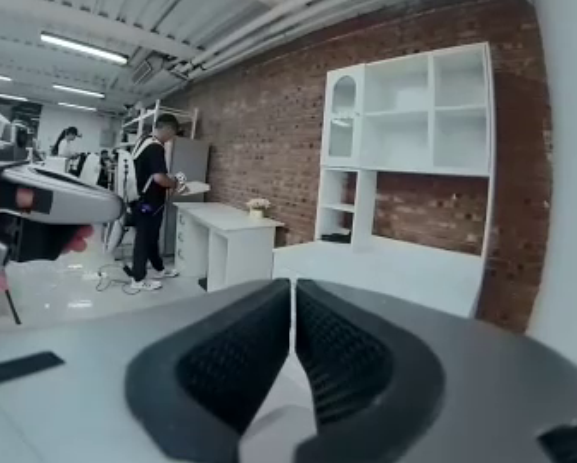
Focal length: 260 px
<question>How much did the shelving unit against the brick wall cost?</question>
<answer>The photo can't tell us what the shelving unit cost.</answer>
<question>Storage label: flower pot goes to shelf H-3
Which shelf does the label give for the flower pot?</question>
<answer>The label says the flower pot goes to shelf H-3.</answer>
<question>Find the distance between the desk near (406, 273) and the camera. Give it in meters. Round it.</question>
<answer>About 1.2 m.</answer>
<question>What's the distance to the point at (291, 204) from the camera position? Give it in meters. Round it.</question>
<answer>About 2.3 m.</answer>
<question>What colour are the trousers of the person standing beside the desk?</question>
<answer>The person's trousers are black.</answer>
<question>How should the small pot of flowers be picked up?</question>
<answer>Gently, by its pot</answer>
